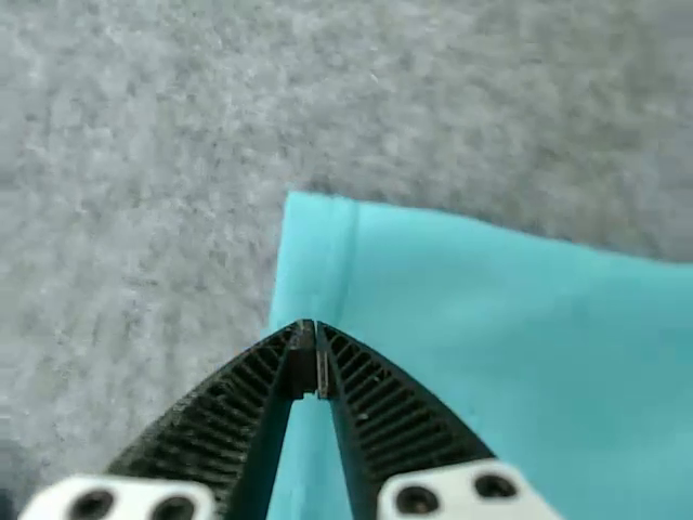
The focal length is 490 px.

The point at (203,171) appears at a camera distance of 14.2 centimetres.
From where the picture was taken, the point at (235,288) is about 14.5 centimetres away.
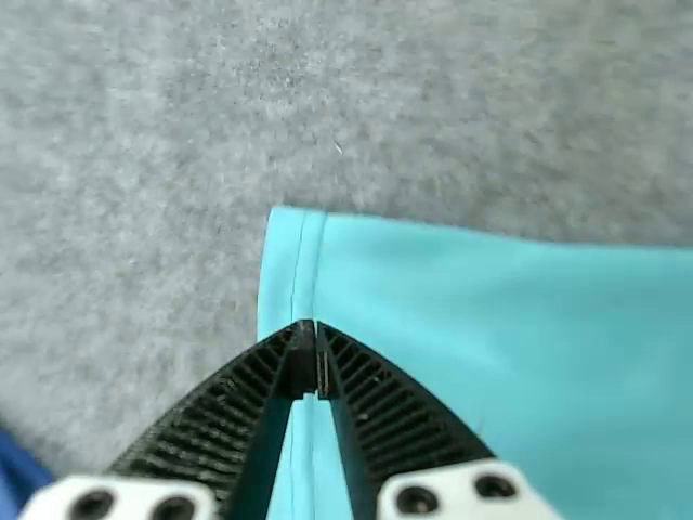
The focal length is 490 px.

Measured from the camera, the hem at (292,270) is 16.7 centimetres away.
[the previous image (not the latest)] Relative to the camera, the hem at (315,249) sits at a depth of 13.5 centimetres.
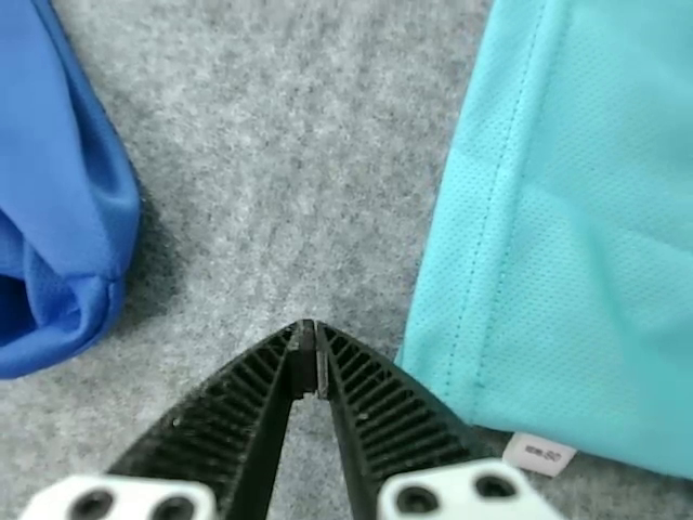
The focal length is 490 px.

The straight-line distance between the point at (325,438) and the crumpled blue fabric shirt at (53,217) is 8.9 centimetres.
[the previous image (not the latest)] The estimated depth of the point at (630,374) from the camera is 16.1 centimetres.
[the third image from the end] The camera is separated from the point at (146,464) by 8.1 centimetres.
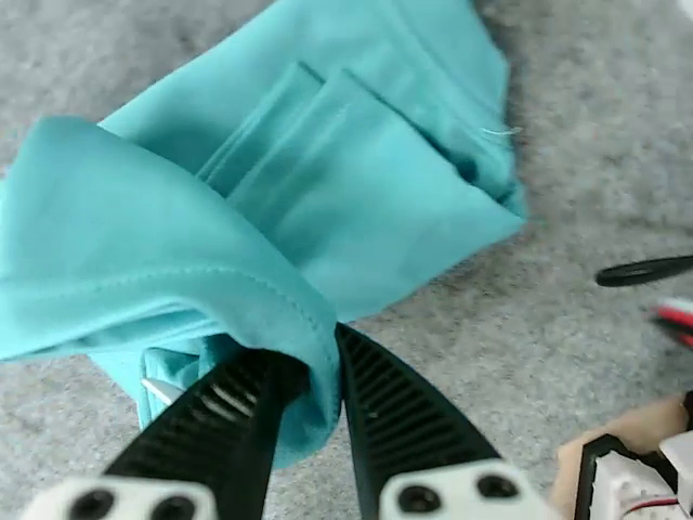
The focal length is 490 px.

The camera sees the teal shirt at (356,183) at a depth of 18.7 centimetres.
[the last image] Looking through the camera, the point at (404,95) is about 18.4 centimetres away.
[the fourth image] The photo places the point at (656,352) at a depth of 22.5 centimetres.
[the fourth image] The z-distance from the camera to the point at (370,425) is 9.1 centimetres.
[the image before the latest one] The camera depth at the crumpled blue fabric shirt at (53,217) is 11.5 centimetres.
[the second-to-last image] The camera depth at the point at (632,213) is 12.6 centimetres.
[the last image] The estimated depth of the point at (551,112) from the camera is 19.0 centimetres.
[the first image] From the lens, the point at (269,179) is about 14.2 centimetres away.
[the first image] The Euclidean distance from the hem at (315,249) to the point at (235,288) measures 2.8 centimetres.
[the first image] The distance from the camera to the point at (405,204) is 14.1 centimetres.
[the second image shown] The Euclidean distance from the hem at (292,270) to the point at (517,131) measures 8.6 centimetres.
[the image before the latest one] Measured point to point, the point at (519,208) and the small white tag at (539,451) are 6.2 centimetres apart.
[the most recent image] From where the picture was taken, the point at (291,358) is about 12.0 centimetres away.
